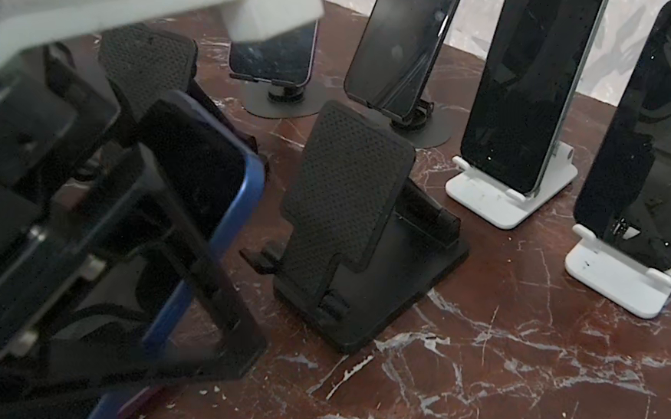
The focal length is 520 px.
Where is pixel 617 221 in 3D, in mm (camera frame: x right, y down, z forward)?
(180, 8, 302)

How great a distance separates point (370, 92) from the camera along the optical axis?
442mm

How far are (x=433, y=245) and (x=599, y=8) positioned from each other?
18.0 cm

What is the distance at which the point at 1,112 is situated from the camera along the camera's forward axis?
0.405 ft

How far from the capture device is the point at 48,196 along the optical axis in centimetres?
14.0

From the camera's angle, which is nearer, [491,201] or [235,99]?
[491,201]

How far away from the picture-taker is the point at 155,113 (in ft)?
0.685

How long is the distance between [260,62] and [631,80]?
30.6cm

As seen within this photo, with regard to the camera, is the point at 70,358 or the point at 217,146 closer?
the point at 70,358

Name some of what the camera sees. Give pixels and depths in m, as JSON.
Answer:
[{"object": "blue-cased phone", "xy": [207, 165], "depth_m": 0.179}, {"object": "empty black phone stand", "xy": [357, 219], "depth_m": 0.262}]

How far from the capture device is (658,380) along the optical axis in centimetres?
26.5

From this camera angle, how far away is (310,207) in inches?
11.20

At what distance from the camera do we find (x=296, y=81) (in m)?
0.463

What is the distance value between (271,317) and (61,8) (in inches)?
8.14

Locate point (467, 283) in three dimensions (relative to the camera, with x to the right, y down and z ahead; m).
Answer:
(0.087, 0.045, 0.329)

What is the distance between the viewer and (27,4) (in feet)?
0.499

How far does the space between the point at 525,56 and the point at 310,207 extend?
18.1 centimetres

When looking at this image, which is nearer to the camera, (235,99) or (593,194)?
(593,194)
